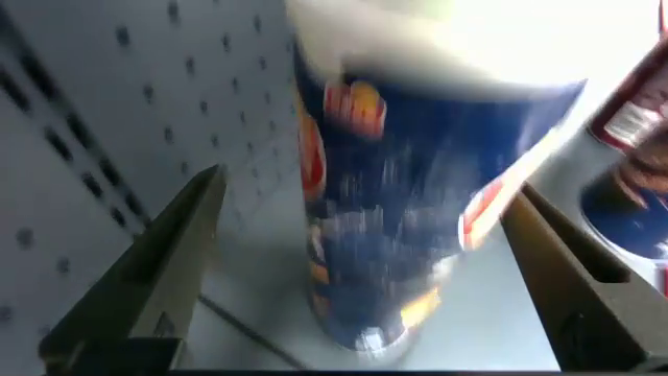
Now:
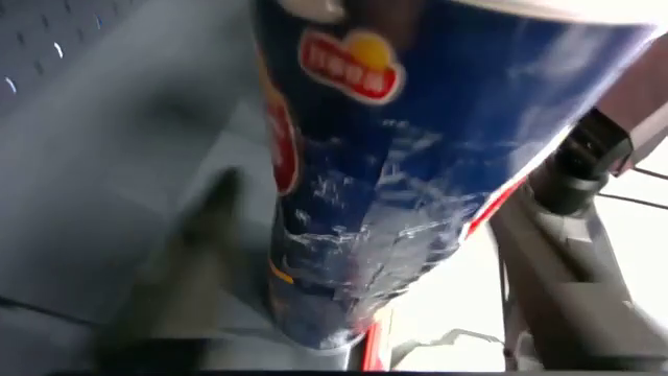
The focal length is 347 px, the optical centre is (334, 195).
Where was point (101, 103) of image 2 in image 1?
hidden
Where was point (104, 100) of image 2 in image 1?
hidden
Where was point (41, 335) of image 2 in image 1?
out of view
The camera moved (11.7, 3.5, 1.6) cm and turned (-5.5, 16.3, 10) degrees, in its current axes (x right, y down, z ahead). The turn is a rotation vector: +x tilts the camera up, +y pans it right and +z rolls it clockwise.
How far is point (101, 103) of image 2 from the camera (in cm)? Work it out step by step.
In image 1: hidden, so can't triangulate
Estimated depth ≈ 28.2 cm
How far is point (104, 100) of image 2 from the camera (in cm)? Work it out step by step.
In image 1: hidden, so can't triangulate
Estimated depth ≈ 28.5 cm
